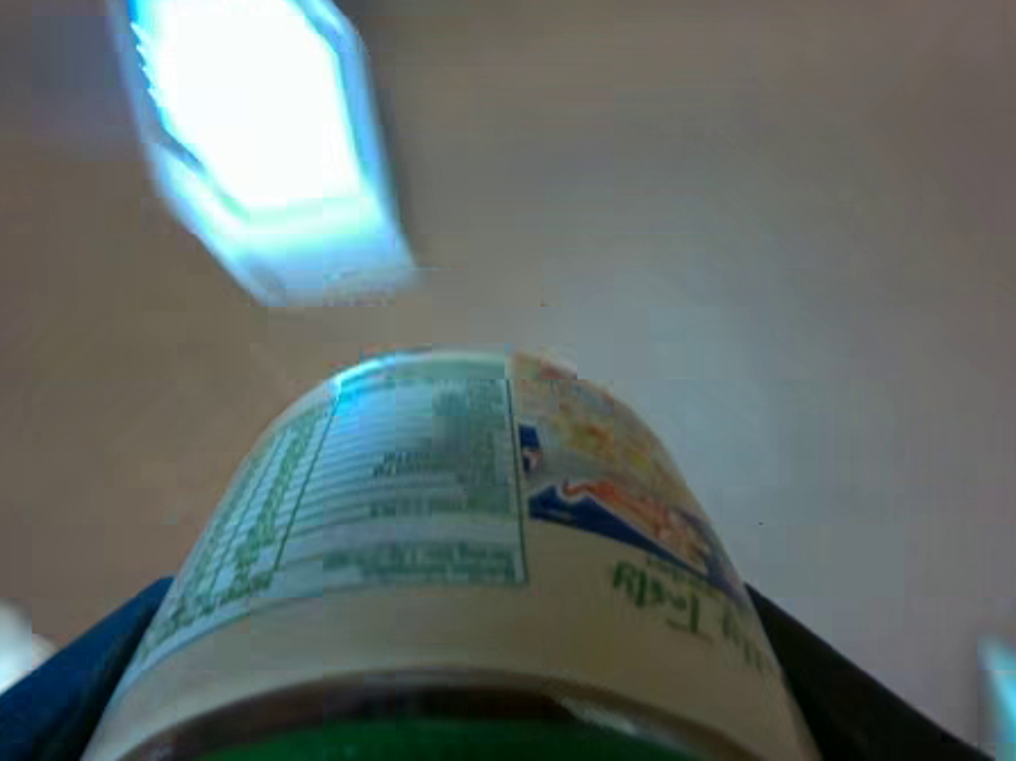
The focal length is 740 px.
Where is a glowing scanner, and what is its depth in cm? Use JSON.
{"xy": [260, 126], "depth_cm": 32.0}
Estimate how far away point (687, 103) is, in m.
0.355
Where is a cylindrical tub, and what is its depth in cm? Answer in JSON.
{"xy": [448, 521], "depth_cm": 6.6}
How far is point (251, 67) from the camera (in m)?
0.317
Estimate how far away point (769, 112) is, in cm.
34.7
